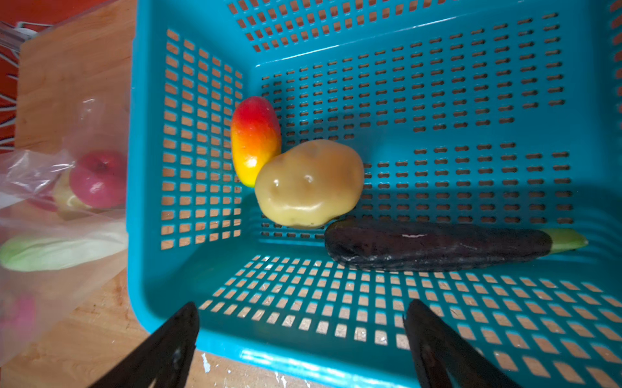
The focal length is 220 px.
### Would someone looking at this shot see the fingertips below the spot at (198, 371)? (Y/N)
N.

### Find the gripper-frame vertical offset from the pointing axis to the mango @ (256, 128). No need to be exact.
Up 0.04 m.

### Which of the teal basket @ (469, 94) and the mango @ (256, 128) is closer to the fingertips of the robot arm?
The mango.

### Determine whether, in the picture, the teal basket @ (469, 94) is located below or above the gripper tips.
Above.

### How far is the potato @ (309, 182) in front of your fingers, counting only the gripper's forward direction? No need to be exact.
Around 0.09 m.

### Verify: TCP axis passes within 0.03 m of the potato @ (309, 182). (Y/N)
Y.

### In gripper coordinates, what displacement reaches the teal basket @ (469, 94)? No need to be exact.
Right 0.14 m, then up 0.07 m, then forward 0.13 m.

